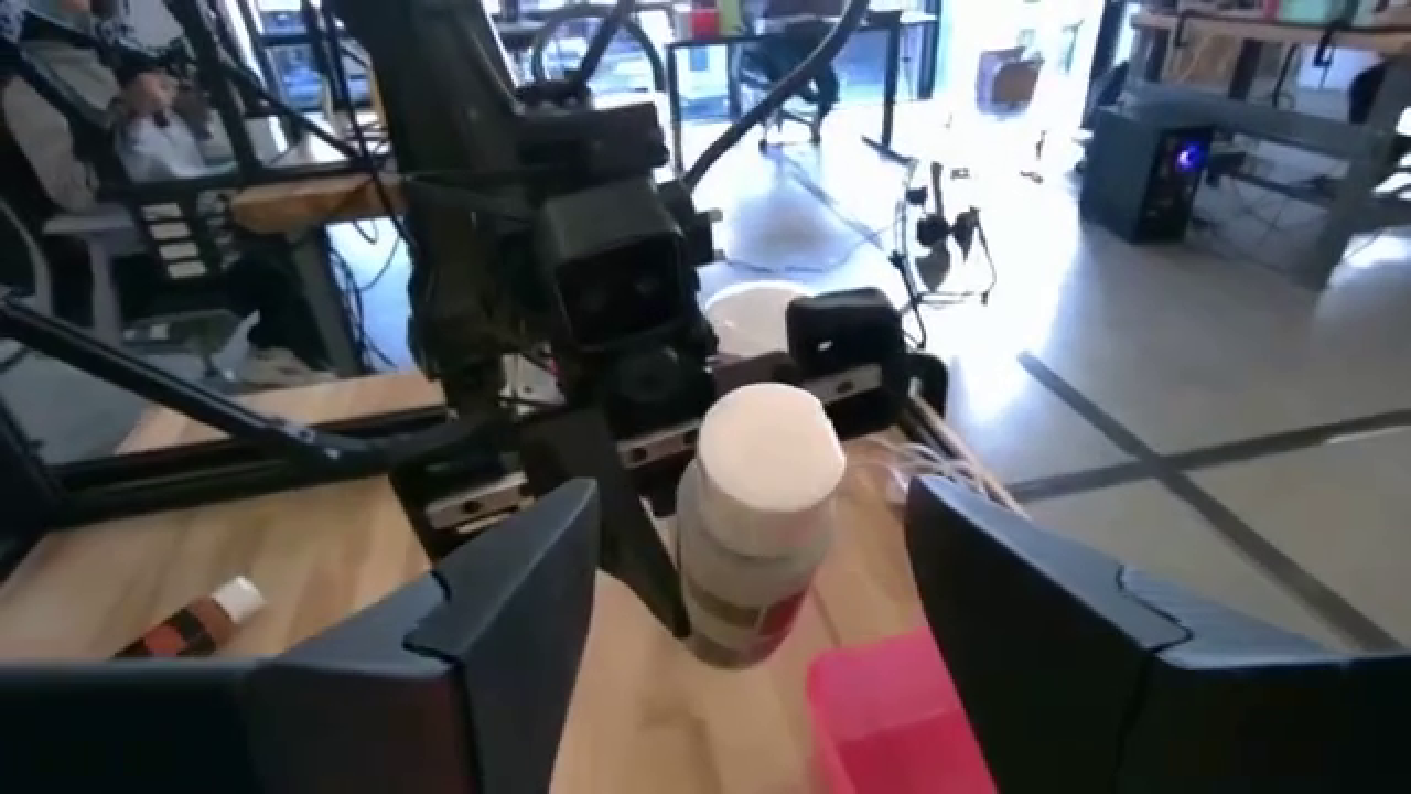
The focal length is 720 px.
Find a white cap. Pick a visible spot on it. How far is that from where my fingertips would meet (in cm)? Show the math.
Where the fingertips would meet: pixel (771, 513), depth ≈ 10.9 cm
White cap: pixel (772, 455), depth ≈ 12.6 cm
Ahead = object depth − fingertip depth = 12.6 − 10.9 = 1.7 cm
Right of the fingertips ≈ 0.2 cm
Down from the fingertips ≈ -0.7 cm
Total distance = √(ahead² + right² + down²) = √(1.7² + 0.2² + (-0.7)²) = 1.8 cm
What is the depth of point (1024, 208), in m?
3.62
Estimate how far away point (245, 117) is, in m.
1.50
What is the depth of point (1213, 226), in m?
3.04
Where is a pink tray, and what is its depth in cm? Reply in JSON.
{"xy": [894, 737], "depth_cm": 39.4}
